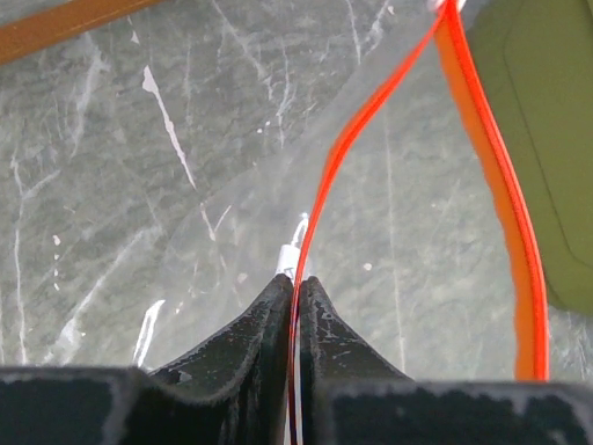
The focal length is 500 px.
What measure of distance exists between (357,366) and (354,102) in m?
0.40

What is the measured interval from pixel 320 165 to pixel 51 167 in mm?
205

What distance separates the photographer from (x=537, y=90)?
0.44 metres

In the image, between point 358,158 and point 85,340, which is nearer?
point 85,340

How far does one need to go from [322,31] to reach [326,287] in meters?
0.24

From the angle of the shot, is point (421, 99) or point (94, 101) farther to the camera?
point (421, 99)

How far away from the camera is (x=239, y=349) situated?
0.297 feet

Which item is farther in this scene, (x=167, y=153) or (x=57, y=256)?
(x=167, y=153)

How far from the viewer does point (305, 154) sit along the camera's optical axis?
16.74 inches

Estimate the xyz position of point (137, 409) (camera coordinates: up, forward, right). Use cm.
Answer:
(-1.3, 3.5, -1.1)

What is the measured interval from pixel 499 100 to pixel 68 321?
425 millimetres

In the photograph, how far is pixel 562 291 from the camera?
473 mm

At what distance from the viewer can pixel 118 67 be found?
14.85 inches

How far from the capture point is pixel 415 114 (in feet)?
1.59

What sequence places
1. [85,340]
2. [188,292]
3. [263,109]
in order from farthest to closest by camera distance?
1. [263,109]
2. [188,292]
3. [85,340]

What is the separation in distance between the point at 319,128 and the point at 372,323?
174 mm

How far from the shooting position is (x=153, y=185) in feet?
1.21

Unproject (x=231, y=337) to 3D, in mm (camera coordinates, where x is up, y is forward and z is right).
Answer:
(-22, 96, -12)

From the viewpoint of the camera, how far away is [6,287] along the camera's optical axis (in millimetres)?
318

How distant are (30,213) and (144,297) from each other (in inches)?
3.58

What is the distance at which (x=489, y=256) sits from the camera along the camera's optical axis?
48.4cm

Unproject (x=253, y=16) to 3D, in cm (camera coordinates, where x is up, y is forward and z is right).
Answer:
(17.8, 43.4, -3.7)

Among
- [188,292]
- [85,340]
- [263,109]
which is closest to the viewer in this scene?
[85,340]
